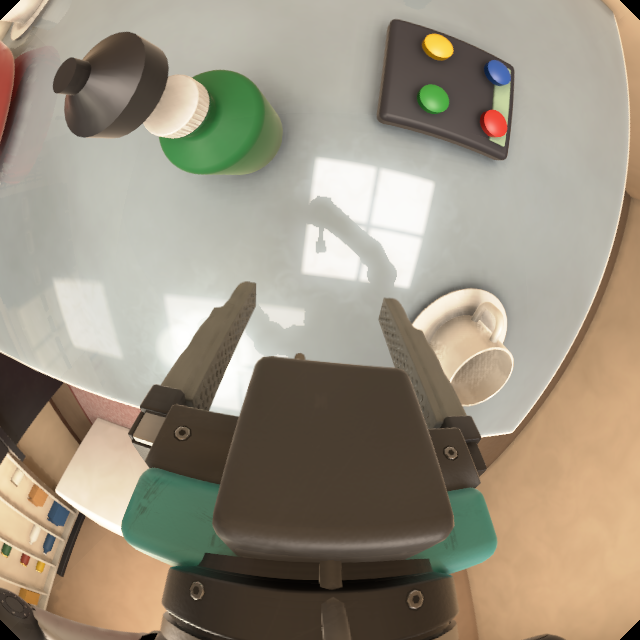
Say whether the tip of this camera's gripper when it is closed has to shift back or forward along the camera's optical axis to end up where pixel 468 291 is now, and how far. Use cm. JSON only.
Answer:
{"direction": "forward", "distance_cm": 14.5}

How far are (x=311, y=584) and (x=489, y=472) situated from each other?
3295 mm

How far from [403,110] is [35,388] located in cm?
272.4

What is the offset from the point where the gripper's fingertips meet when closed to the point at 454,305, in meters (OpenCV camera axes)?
(0.182, -0.008, 0.156)

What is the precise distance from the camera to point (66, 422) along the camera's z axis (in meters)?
2.049

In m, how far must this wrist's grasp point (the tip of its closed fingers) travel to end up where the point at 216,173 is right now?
0.132

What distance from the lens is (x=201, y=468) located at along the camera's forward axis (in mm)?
47

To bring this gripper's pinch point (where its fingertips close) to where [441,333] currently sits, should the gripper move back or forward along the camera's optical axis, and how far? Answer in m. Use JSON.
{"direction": "forward", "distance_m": 0.166}

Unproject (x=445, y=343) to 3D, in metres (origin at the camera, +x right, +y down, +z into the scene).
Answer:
(0.163, 0.031, 0.317)

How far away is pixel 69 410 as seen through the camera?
1.908 m

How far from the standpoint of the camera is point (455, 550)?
3.3 centimetres

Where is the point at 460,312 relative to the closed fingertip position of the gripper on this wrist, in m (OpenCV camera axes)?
(0.197, 0.001, 0.166)

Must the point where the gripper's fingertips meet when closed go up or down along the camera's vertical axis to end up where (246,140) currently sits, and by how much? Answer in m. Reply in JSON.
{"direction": "up", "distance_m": 0.115}

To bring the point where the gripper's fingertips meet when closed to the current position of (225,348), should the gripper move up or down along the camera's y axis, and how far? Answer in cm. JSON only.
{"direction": "down", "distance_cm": 2.4}

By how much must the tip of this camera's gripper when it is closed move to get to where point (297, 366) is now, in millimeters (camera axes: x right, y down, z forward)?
(-4, 21, -120)

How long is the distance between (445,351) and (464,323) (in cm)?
4.8

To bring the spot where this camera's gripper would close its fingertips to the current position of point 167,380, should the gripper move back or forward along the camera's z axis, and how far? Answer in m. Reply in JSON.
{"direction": "back", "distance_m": 0.089}

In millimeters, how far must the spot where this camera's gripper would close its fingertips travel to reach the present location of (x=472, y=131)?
253

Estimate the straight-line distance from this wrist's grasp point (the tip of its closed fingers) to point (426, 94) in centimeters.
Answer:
22.8

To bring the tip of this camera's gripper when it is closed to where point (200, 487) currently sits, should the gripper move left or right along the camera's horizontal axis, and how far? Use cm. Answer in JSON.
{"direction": "left", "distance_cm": 2.4}
